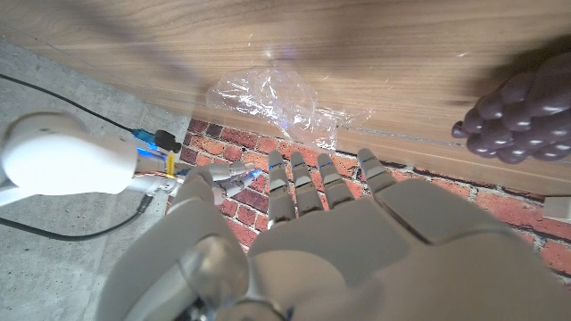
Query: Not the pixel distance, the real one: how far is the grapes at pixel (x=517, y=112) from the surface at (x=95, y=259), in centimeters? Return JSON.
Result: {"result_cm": 127.8}
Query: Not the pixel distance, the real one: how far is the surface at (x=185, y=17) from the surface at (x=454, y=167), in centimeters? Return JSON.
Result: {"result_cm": 57.5}
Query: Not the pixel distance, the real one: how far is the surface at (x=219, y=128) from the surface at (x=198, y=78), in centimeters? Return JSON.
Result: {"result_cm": 52.9}
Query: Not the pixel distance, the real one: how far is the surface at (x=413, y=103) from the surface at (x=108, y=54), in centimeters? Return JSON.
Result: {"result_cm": 56.0}
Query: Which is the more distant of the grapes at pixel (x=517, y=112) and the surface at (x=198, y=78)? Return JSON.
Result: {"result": "surface at (x=198, y=78)"}
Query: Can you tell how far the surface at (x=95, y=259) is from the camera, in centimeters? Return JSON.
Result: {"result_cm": 86.2}
